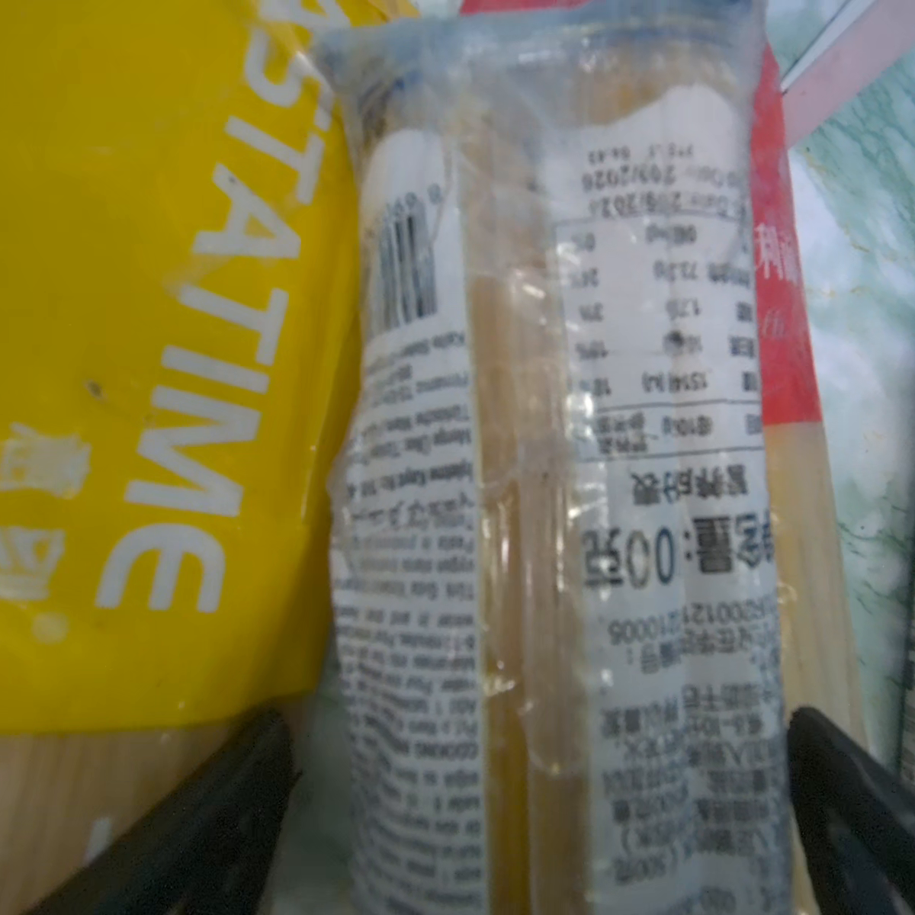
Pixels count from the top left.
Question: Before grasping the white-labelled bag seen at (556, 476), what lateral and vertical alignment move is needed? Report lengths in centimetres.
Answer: 0.4 centimetres right and 5.2 centimetres up to line up with the white-labelled bag seen at (556, 476).

